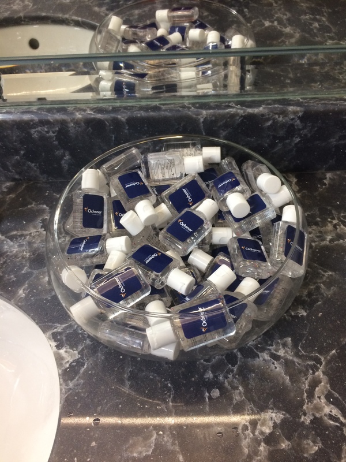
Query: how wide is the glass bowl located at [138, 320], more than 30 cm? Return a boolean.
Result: False
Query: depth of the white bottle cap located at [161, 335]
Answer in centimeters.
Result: It's about 42.3 cm away.
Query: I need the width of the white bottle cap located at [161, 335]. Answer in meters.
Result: I'd put it at 0.018 m.
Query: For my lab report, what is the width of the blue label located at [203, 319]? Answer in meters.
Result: Roughly 0.026 m.
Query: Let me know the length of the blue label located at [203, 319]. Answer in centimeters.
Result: Roughly 3.7 cm at its longest.
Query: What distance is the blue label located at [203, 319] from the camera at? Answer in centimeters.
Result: I'd estimate 41.8 cm.
